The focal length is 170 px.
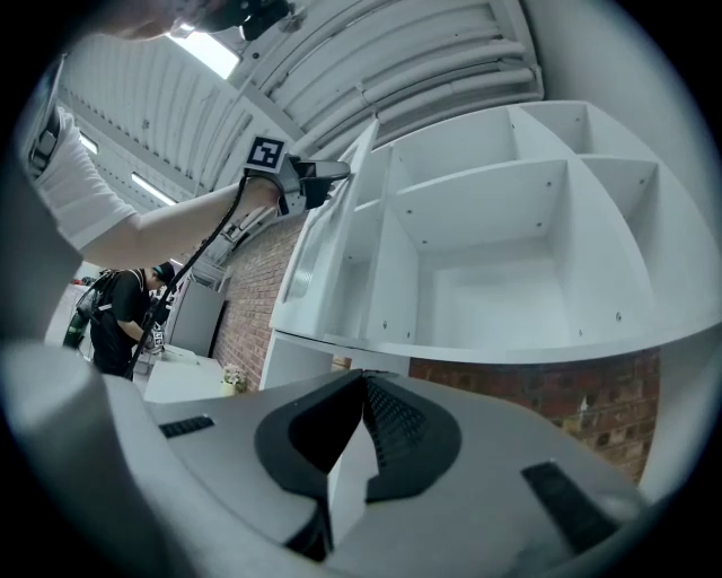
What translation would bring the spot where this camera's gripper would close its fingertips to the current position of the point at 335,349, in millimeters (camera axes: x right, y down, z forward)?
(-39, 59, 177)

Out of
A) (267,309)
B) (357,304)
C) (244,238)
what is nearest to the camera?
(357,304)

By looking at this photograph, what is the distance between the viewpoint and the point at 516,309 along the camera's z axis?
0.328m

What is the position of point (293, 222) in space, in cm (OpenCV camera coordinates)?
(-66.3, -60.3, 153.1)

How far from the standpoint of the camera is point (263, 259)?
1.634 m

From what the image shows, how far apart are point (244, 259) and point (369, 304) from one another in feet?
8.584

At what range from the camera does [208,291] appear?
1678mm

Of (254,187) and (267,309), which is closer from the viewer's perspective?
(254,187)

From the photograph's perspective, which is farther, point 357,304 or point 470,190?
point 357,304

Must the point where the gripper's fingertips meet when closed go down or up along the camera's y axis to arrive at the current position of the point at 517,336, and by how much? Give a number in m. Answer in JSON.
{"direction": "down", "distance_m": 0.068}

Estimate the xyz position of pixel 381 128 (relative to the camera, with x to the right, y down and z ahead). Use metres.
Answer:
(0.133, -1.062, 0.904)

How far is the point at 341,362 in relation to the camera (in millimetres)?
631

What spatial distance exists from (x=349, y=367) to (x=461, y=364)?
386 mm

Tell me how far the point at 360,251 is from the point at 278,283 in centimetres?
87.5

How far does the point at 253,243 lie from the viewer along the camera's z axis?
222.9cm

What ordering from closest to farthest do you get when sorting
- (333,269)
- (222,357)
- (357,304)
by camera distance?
(333,269), (357,304), (222,357)

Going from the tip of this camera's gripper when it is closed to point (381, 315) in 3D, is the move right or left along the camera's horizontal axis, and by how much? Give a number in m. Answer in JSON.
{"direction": "right", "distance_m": 0.042}

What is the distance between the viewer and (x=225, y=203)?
0.769 ft

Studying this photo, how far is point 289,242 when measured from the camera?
1395 mm

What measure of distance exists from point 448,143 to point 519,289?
51.0 cm

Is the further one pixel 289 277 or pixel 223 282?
pixel 223 282

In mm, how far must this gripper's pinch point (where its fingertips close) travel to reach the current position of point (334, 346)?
192

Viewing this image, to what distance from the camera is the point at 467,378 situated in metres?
0.385

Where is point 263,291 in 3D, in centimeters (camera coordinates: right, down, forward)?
(-82.6, 5.6, 130.5)

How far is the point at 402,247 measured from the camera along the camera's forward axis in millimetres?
415

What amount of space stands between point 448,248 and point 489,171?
27.1 centimetres

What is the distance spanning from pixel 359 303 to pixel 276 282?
2.926ft
